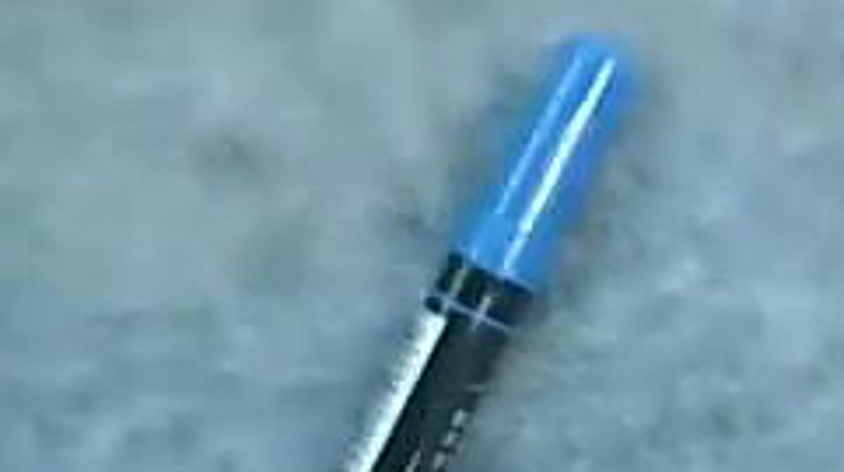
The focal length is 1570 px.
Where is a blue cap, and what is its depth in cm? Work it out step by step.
Location: (513, 236)
Endpoints: (495, 270), (609, 41)
Apparent span = sqrt((609 - 495)^2 + (270 - 41)^2) = 256 px
Real span: about 2.6 cm
Distance = focal length * real span / apparent span = 1570 * 2.6 / 256 = 15.9 cm
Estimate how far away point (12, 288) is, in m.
0.19
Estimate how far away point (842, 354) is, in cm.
16.4
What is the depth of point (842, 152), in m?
0.16
